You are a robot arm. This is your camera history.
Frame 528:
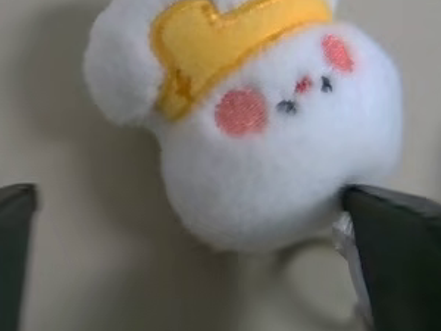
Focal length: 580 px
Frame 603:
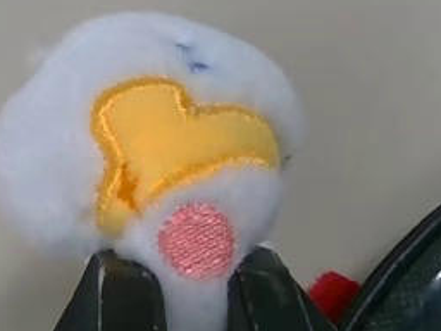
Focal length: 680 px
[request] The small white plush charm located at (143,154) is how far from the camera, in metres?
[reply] 0.086 metres.
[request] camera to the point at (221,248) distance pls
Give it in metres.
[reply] 0.083 metres.
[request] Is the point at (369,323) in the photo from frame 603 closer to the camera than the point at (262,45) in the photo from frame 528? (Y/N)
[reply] N.
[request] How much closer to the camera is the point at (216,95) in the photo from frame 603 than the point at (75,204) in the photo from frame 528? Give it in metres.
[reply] 0.021 metres.
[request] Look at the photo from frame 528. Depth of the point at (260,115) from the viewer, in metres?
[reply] 0.101 metres.
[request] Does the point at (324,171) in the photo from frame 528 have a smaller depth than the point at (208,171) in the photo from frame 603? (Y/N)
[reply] N.
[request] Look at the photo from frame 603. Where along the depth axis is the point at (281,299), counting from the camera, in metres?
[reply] 0.080 metres.
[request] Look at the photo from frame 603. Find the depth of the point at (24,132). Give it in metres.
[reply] 0.095 metres.
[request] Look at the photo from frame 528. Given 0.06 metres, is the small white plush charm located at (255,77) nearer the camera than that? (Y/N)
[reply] N.
